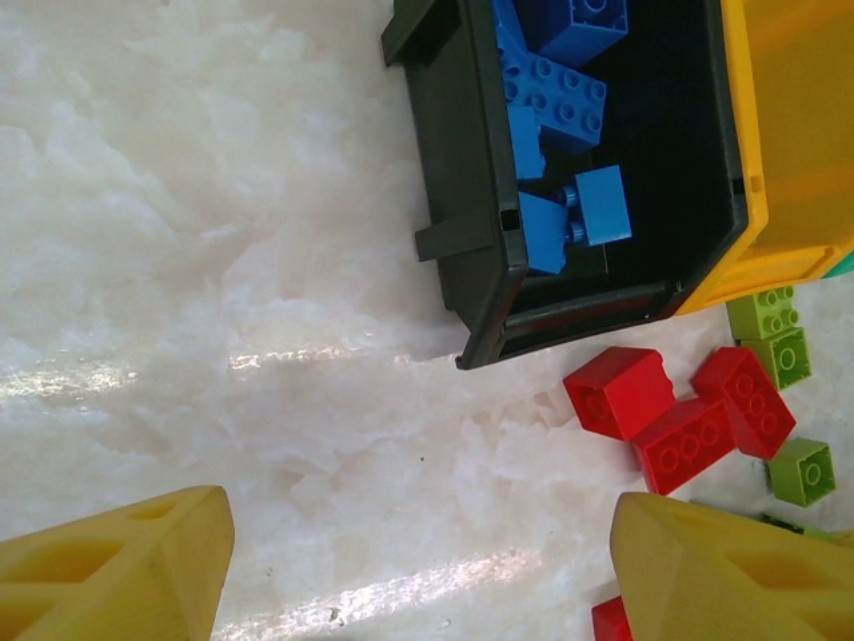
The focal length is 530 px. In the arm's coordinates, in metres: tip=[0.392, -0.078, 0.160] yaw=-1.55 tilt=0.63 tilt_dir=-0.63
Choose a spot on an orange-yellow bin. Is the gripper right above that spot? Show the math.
Orange-yellow bin: pixel (787, 134)
Going straight down, the gripper lands at: (286, 414)
Gap right in the image ≈ 0.276 m
Gap up in the image ≈ 0.153 m
Image right, in the arm's axes = (cos(yaw), sin(yaw)) = (cos(-1.55), sin(-1.55)) = (0.021, -1.000)
Image up, in the arm's axes = (-sin(yaw), cos(yaw)) = (1.000, 0.021)
Move = gap right * image right + gap up * image up = 0.276 * (0.021, -1.000) + 0.153 * (1.000, 0.021) = (0.159, -0.273) m
Target = tip + move = (0.392, -0.078) + (0.159, -0.273) = (0.551, -0.351) m
Distance to move = sqrt(0.159^2 + (-0.273)^2) = 0.316 m
Lined up (within 0.02 m)? 0.316 >= 0.02, so no
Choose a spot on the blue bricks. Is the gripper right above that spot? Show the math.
Blue bricks: pixel (561, 94)
Going straight down, the gripper lands at: (286, 414)
Gap right in the image ≈ 0.121 m
Gap up in the image ≈ 0.151 m
Image right, in the arm's axes = (cos(yaw), sin(yaw)) = (cos(-1.55), sin(-1.55)) = (0.021, -1.000)
Image up, in the arm's axes = (-sin(yaw), cos(yaw)) = (1.000, 0.021)
Move = gap right * image right + gap up * image up = 0.121 * (0.021, -1.000) + 0.151 * (1.000, 0.021) = (0.154, -0.118) m
Target = tip + move = (0.392, -0.078) + (0.154, -0.118) = (0.546, -0.196) m
Distance to move = sqrt(0.154^2 + (-0.118)^2) = 0.194 m
Lined up (within 0.02 m)? 0.194 >= 0.02, so no
